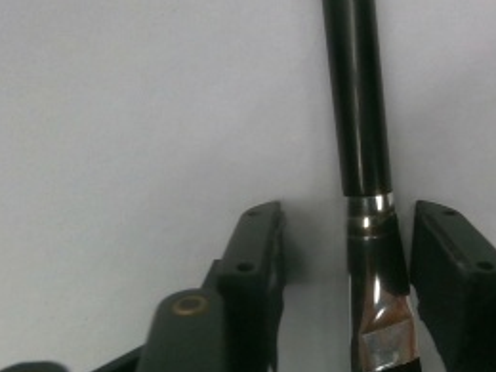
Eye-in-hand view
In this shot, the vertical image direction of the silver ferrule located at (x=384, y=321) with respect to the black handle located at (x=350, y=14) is down.
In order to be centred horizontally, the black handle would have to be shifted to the left.
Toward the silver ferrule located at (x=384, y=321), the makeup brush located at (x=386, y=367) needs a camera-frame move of 0.1 centimeters left, 1.0 centimeters up and 0.1 centimeters back.
